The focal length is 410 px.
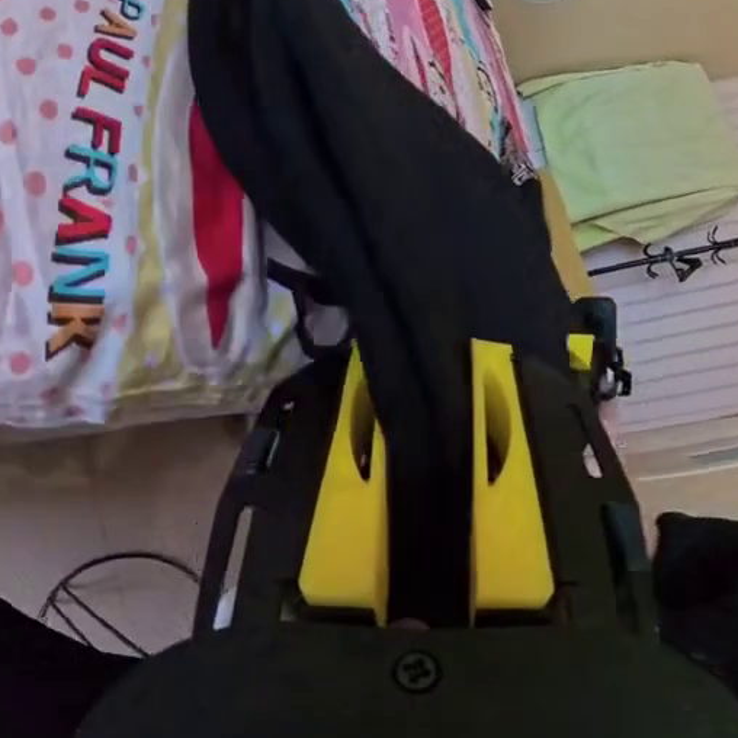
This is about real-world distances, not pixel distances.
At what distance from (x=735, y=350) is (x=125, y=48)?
2556mm

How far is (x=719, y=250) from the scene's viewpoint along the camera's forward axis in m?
1.555

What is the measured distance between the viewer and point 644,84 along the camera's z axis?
1.437 meters

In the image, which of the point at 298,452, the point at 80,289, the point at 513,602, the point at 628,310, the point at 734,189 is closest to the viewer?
the point at 513,602

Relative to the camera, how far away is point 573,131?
5.346ft

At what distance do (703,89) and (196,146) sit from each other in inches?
96.93

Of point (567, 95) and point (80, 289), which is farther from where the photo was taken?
point (567, 95)

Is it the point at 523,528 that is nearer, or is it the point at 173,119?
the point at 523,528

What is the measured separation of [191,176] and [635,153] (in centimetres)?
212.9

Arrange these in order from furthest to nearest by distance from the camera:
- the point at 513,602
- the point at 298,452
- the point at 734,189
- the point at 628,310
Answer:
the point at 628,310 > the point at 734,189 > the point at 298,452 > the point at 513,602

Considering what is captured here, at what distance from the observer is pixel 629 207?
1595mm

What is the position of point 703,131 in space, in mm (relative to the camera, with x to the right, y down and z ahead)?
(1599, -1179, 1353)

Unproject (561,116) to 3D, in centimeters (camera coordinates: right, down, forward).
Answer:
(91.1, -125.2, 164.0)

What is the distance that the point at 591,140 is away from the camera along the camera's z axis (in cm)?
159.9

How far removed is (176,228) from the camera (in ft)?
0.506

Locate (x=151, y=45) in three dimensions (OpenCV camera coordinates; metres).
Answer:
(-0.106, -0.143, 0.139)

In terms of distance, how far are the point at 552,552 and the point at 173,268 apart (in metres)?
0.161

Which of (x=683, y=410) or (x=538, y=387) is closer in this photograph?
(x=538, y=387)

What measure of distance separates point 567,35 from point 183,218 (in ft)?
7.004

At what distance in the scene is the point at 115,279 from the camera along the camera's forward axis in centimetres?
13.5

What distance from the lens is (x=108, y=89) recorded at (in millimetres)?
124

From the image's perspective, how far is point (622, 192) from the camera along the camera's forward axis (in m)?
1.587

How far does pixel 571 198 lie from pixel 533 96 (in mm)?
584
